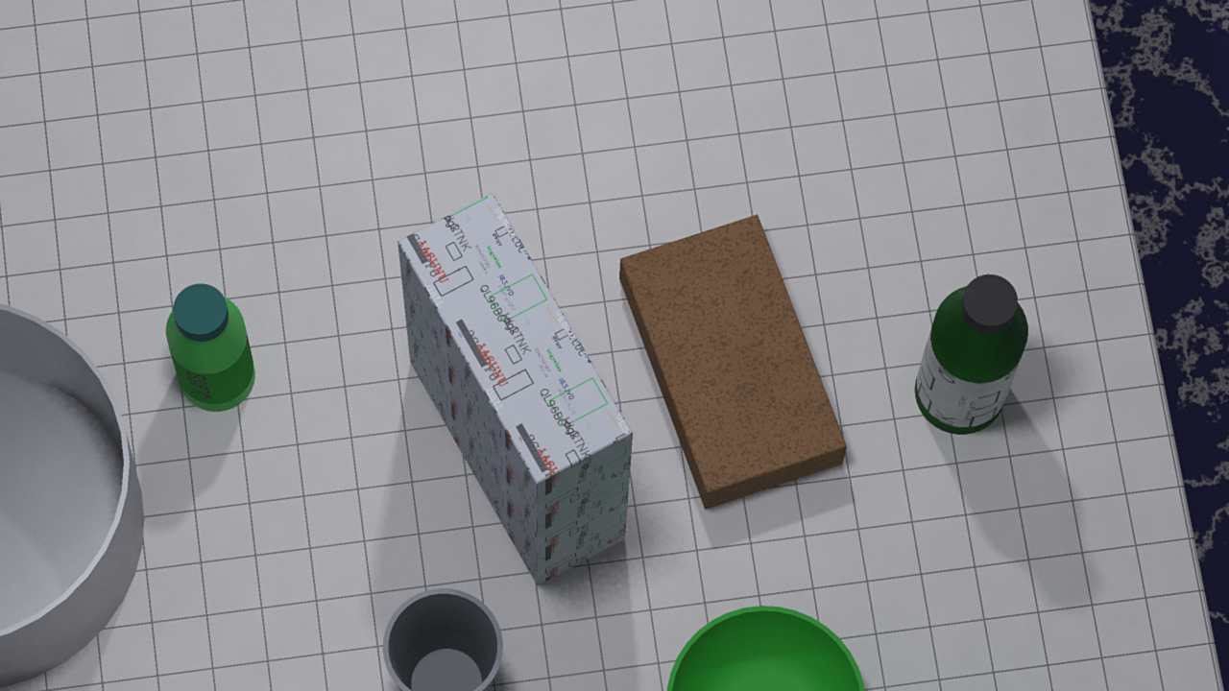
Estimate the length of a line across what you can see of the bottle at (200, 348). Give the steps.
True size: about 4.4 cm
Edges: (172, 356), (248, 337)
Apparent size = sqrt((248 - 172)^2 + (356 - 337)^2) = 78 px
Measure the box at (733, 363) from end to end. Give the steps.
True size: about 15.5 cm
Edges: (686, 237), (778, 484)
Apparent size = sqrt((778 - 686)^2 + (484 - 237)^2) = 264 px
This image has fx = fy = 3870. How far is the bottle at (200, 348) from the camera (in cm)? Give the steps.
Depth = focal length * true size / apparent size = 3870 * 4.4 / 78 = 218.3 cm
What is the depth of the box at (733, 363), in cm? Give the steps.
Depth = focal length * true size / apparent size = 3870 * 15.5 / 264 = 227.2 cm
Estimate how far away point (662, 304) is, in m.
2.244
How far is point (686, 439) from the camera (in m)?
2.220
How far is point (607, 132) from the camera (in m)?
2.316
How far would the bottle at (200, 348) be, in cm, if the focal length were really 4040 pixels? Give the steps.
Depth = focal length * true size / apparent size = 4040 * 4.4 / 78 = 227.9 cm
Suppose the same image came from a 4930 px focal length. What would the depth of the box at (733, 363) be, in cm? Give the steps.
Depth = focal length * true size / apparent size = 4930 * 15.5 / 264 = 289.5 cm
